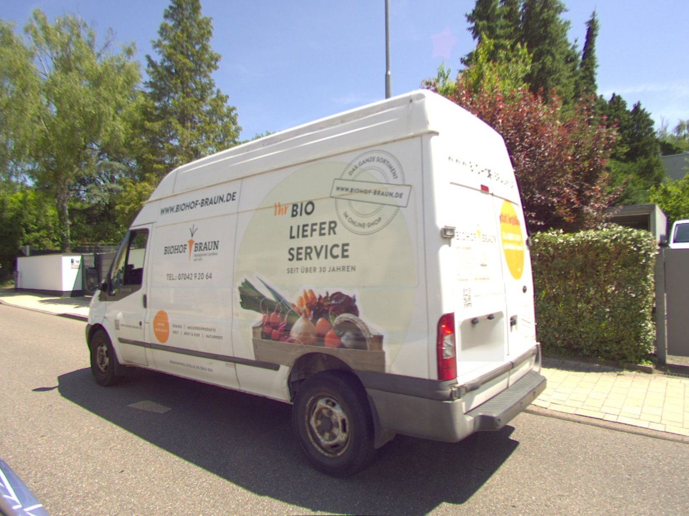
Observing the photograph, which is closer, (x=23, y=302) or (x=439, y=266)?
(x=439, y=266)

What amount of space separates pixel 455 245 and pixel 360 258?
65cm

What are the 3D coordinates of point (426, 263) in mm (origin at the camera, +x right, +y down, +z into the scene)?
(479, 29, 2512)

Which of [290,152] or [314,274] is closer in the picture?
[314,274]

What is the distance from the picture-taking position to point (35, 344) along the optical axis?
26.5 feet

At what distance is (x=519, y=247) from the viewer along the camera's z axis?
2.24 metres

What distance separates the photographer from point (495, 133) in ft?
7.76

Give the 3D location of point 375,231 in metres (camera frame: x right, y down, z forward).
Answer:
(0.20, -0.17, 2.78)

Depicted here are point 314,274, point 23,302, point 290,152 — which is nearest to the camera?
point 314,274

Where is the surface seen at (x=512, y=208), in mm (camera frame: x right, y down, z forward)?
(879, -254, 2265)

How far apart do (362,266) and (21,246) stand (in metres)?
31.1

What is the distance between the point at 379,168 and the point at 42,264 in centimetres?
2257

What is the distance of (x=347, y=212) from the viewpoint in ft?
9.67

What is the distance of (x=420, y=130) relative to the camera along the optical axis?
2.67m

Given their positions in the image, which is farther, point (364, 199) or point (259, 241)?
point (259, 241)

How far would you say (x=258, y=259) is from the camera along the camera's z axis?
11.3ft

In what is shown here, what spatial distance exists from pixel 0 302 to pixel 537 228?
21241 millimetres

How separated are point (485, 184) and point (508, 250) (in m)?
0.39

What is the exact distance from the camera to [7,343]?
820cm

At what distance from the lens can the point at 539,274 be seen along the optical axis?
217 centimetres

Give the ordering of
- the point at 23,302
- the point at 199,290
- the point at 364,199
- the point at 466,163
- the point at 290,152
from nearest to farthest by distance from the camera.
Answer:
the point at 466,163
the point at 364,199
the point at 290,152
the point at 199,290
the point at 23,302

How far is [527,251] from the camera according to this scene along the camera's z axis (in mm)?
2201

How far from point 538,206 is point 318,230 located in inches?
58.2
